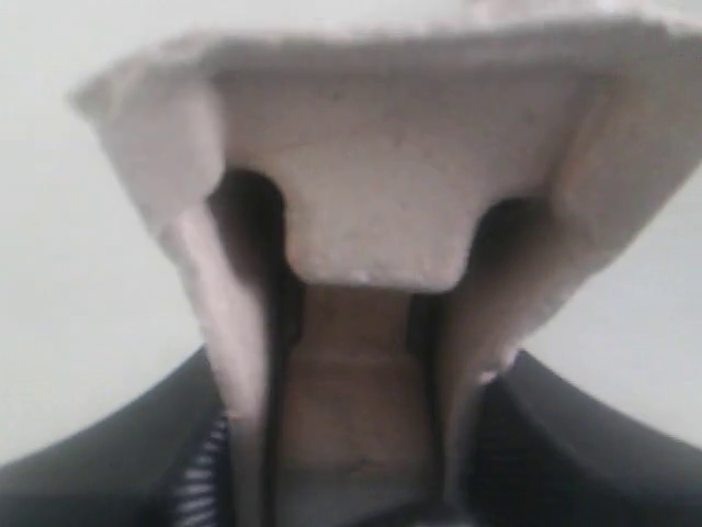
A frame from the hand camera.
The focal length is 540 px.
I want to know how far the spot at pixel (x=700, y=315) is from the camera.
a. 9.8 cm
b. 14.7 cm
c. 22.0 cm
d. 33.1 cm
Answer: d.
please estimate depth for the spot at pixel (x=654, y=255)
a. 16.0 cm
b. 33.3 cm
Answer: b.
What's the distance between the spot at pixel (x=654, y=255) and the spot at pixel (x=99, y=57)?
a. 5.1 cm
b. 37.5 cm
c. 10.0 cm
d. 19.3 cm
Answer: b.
What is the distance between the spot at pixel (x=66, y=387) and the spot at pixel (x=165, y=325), measured point to point?
a. 3.3 cm
b. 7.7 cm
c. 5.0 cm
Answer: b.
